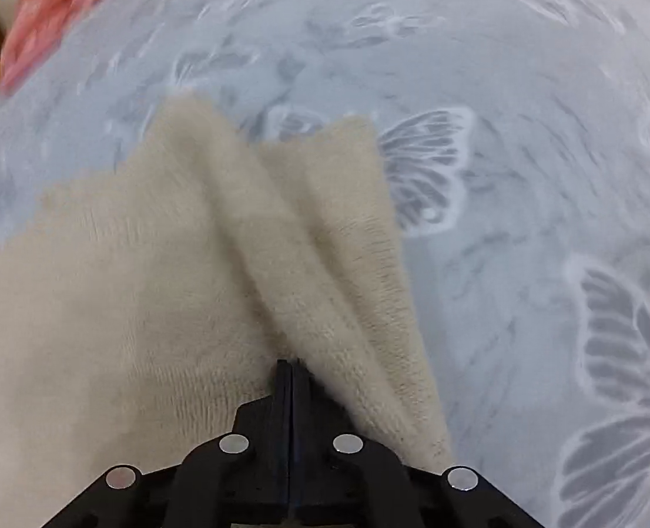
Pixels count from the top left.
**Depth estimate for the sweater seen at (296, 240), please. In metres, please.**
About 0.126 m

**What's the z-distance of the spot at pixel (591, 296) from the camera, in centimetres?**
About 11.3 cm

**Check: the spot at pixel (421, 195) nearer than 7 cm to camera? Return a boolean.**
False

